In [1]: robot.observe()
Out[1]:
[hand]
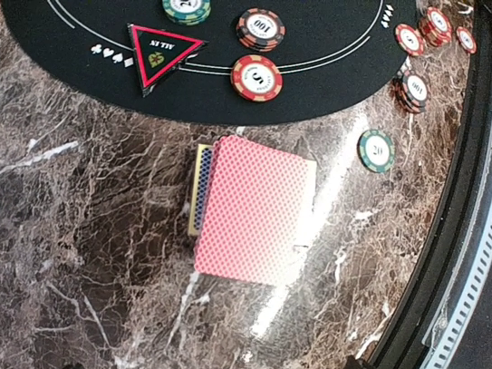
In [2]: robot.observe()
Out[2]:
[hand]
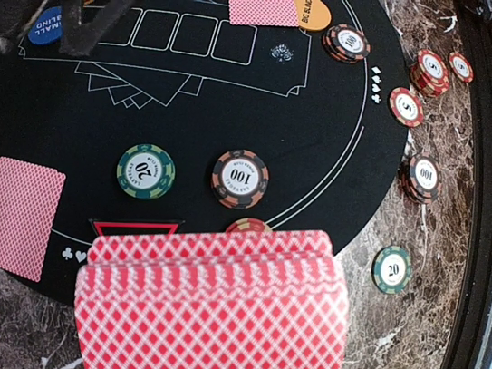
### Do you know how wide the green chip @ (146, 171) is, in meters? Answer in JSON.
{"value_m": 0.043}

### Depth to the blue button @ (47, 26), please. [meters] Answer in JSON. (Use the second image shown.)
{"value_m": 0.232}

